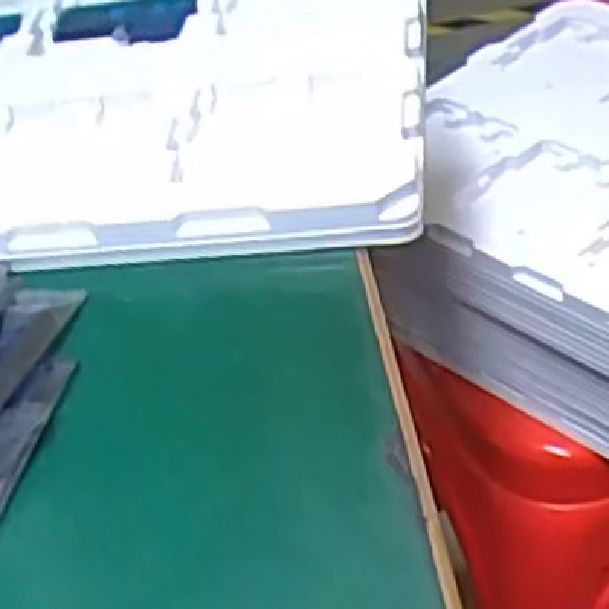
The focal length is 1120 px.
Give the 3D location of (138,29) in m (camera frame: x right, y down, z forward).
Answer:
(-0.084, -0.137, 0.591)

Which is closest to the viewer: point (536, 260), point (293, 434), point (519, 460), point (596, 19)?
point (293, 434)

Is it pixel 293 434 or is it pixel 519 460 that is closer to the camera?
pixel 293 434

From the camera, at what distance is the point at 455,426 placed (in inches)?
30.07

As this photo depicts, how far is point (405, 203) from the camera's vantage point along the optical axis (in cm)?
44.3

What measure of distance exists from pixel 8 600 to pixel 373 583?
0.11m

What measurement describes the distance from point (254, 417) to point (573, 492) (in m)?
0.39

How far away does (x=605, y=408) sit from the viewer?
65.3 centimetres

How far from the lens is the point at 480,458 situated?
743 mm

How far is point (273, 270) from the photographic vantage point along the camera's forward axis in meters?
0.45

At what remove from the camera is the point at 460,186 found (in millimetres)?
742

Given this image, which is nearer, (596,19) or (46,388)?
(46,388)

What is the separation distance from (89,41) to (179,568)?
354 millimetres

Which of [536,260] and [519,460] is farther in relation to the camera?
[519,460]

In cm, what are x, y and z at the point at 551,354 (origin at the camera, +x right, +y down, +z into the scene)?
(14.7, 3.0, 66.8)

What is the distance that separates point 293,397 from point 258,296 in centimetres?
6.6

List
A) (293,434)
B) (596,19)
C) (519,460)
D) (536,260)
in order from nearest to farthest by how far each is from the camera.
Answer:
1. (293,434)
2. (536,260)
3. (519,460)
4. (596,19)

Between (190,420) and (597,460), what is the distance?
0.39 m

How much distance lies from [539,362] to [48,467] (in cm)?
39.1

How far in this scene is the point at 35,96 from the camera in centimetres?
54.2

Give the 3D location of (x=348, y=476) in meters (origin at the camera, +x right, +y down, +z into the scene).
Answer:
(0.014, 0.054, 0.347)

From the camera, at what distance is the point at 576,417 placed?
0.68 meters

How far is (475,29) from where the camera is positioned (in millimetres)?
2321
